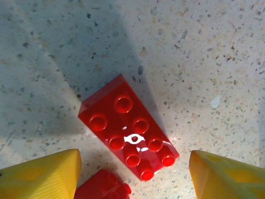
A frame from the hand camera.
gap fingertips the red brick at [129, 132]: 1.6cm
